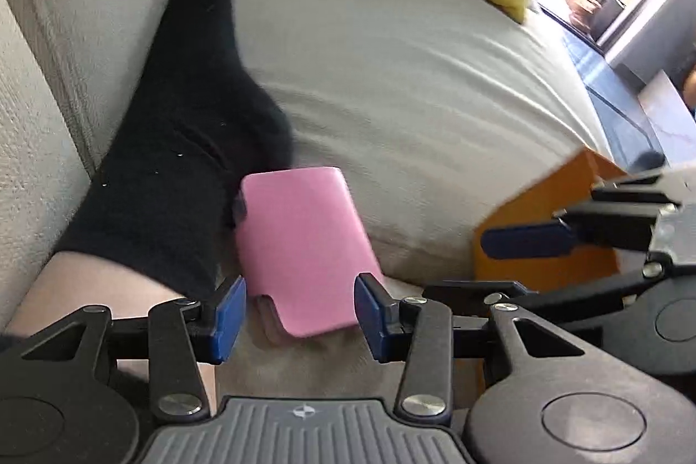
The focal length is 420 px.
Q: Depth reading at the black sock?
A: About 20.8 cm.
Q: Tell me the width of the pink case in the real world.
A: About 6.8 cm.
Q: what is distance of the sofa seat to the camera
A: 34.1 cm.
